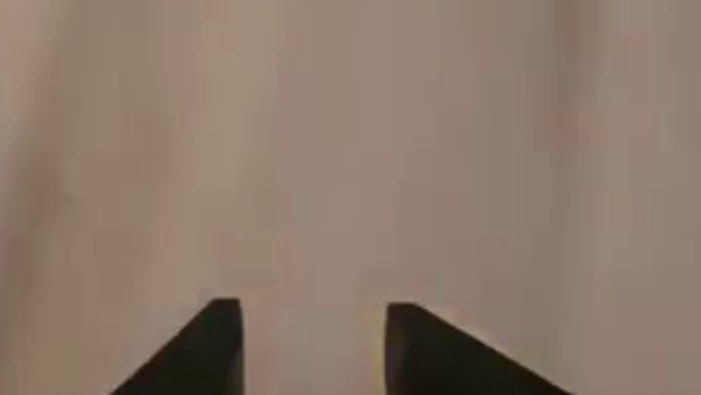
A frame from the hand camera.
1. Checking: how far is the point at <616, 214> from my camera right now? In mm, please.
Approximately 198 mm
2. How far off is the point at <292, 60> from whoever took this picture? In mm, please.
Approximately 214 mm
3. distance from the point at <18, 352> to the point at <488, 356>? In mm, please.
Approximately 143 mm
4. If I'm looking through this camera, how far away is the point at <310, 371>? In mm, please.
Approximately 188 mm
